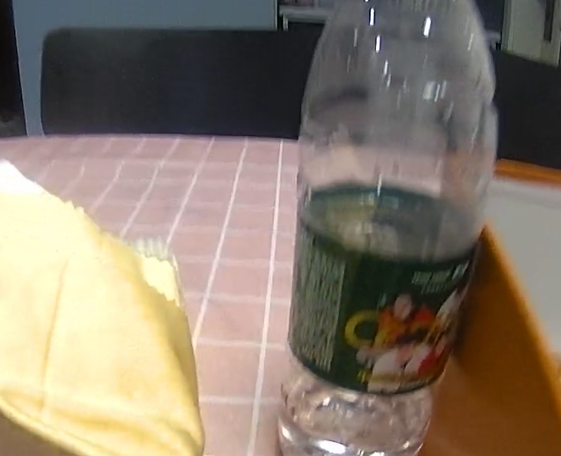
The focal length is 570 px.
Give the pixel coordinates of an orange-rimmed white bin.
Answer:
[525, 354]

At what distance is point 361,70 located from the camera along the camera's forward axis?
160 mm

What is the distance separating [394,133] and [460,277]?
0.170 ft

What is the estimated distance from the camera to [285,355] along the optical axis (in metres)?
0.306

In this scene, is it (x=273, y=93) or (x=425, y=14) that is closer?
(x=425, y=14)

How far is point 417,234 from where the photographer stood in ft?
0.543

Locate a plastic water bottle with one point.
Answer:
(387, 185)

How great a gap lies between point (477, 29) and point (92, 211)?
0.379 meters

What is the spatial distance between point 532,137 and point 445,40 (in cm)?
64.7

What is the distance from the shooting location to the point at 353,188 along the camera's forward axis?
168 mm

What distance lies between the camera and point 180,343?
14.6cm

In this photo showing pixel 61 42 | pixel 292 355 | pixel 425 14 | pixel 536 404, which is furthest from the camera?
pixel 61 42

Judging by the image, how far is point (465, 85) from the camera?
154 millimetres

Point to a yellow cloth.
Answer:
[49,315]

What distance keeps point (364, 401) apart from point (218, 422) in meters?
0.089

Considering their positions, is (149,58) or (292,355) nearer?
(292,355)

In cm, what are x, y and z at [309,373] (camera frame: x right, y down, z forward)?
(1.1, 5.1, 19.8)

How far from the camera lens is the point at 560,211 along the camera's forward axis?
27.0 cm

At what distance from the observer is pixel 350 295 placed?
0.579ft

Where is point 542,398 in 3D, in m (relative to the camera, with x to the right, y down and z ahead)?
(0.063, 0.037, 0.121)
